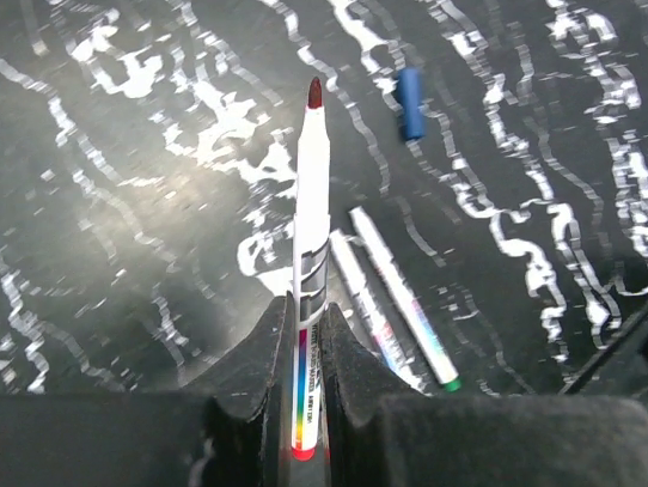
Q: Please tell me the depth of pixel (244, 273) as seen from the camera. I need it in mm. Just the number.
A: 257
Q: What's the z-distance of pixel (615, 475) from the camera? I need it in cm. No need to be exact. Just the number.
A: 3
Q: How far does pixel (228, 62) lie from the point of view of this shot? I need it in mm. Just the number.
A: 260
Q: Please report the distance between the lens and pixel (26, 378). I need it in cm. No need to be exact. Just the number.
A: 22
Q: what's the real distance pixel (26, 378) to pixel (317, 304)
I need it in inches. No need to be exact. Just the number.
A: 7
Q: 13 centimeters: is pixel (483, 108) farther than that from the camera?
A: yes
